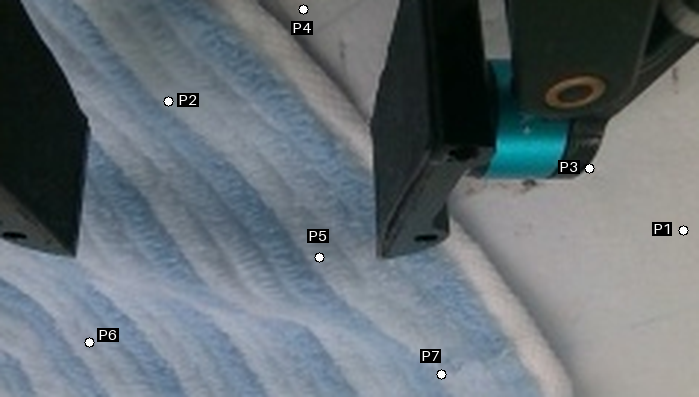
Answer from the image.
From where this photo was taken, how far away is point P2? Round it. Looks like 11 centimetres.
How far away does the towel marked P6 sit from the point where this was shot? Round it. It's about 15 centimetres away.
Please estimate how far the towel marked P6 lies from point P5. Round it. They're about 8 centimetres apart.
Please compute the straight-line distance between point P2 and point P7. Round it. Approximately 8 centimetres.
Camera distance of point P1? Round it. Its depth is about 12 centimetres.
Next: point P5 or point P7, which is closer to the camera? Point P5 is in front.
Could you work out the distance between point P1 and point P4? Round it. roughly 8 centimetres
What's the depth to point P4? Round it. I'd estimate 11 centimetres.
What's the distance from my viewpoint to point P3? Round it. About 12 centimetres.
